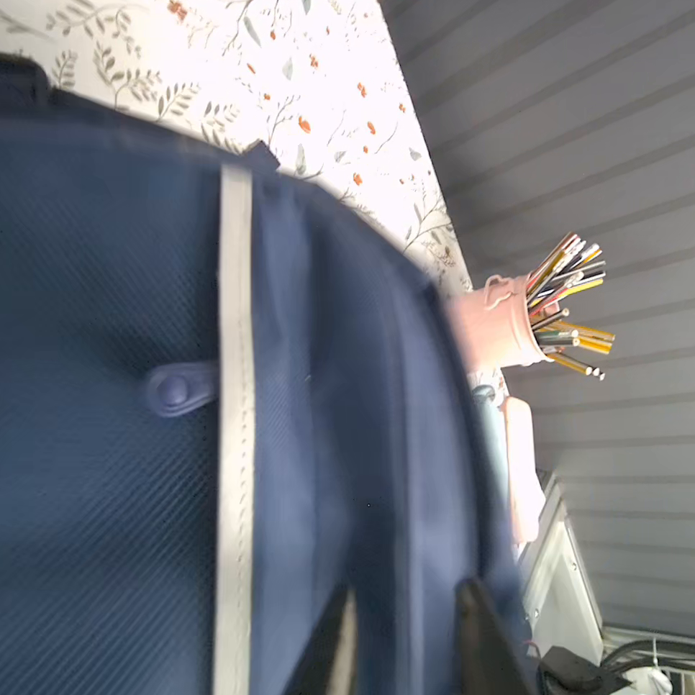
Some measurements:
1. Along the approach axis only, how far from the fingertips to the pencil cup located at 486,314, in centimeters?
41.5
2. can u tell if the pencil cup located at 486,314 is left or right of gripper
right
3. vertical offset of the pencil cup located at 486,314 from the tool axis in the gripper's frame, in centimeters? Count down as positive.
13.3
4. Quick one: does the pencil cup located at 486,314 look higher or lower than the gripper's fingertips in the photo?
higher
